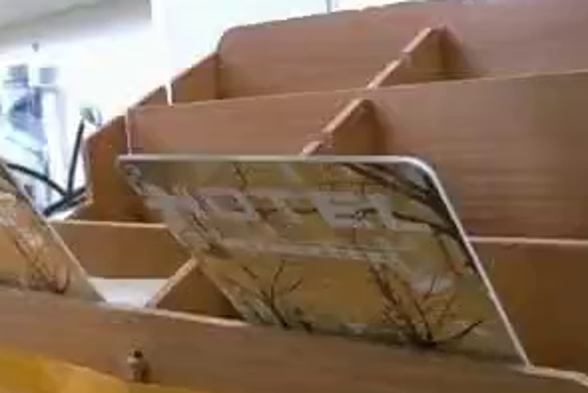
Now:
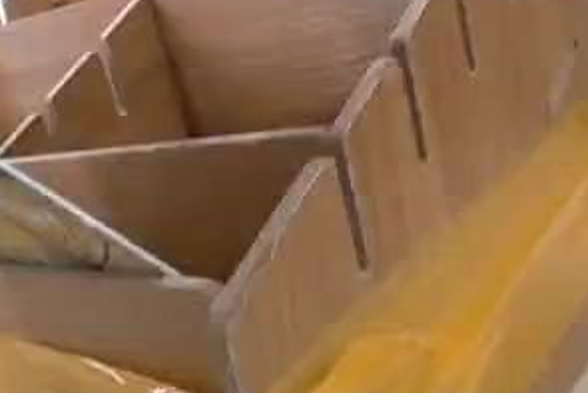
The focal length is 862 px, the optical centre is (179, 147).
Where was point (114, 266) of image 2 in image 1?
[458, 346]
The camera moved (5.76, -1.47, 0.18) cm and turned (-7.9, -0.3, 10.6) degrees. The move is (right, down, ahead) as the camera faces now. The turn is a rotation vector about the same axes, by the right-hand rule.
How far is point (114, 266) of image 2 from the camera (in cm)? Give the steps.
In image 1: (458, 346)
Lens distortion: small
Without the rotation = (458, 346) rotated by (7.9, 0.3, -10.6) degrees = (478, 171)
Shift in x = 478 − 114 = 364 px
Pixels from centre = 478 − 179 = 299 px
Depth = (focal length × move right − pixels from centre × move ahead) ÷ shift = (862 × 5.76 − 299 × 0.18) ÷ 364 = (4965.12 − 53.82) ÷ 364 = 4911.3 ÷ 364 = 13.5 cm
